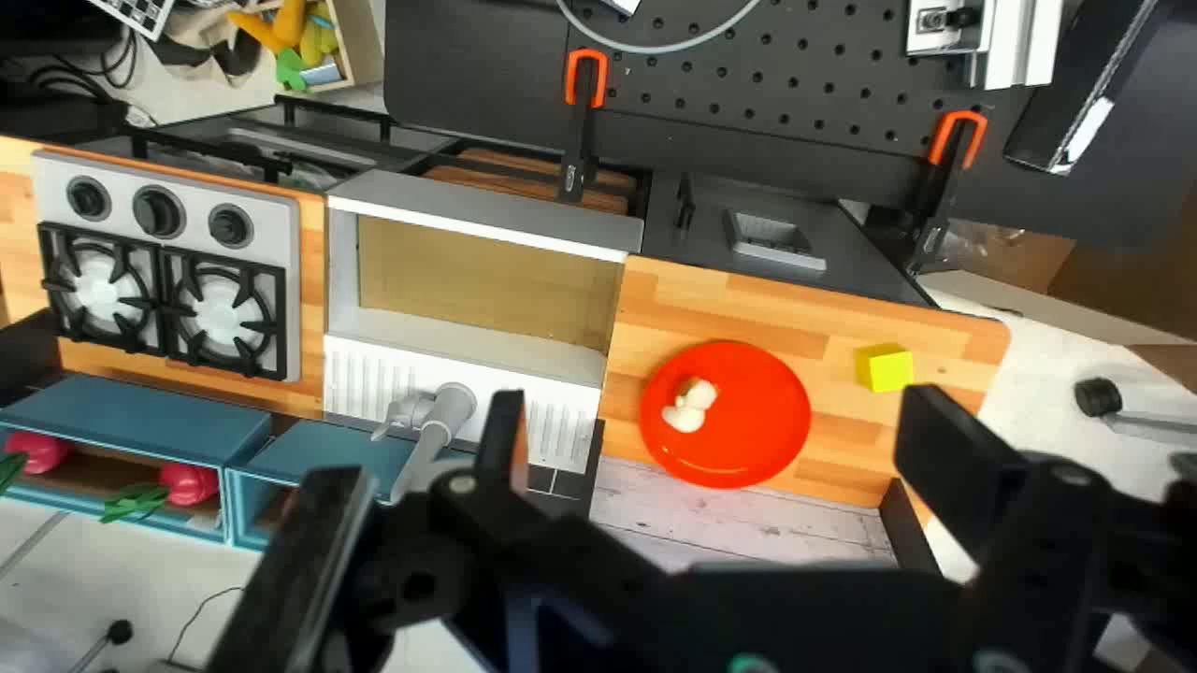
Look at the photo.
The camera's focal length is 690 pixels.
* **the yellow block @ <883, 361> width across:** 6cm.
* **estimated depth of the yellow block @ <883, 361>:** 71cm.
